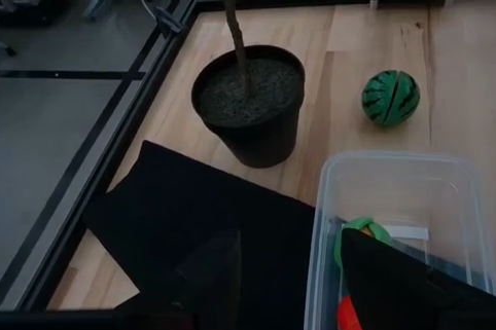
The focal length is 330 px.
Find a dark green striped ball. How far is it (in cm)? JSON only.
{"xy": [391, 92], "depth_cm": 36.9}
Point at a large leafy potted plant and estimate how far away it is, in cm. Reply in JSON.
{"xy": [247, 88], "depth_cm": 36.6}
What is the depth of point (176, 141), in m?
0.467
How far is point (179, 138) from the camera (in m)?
0.468
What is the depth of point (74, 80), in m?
2.136
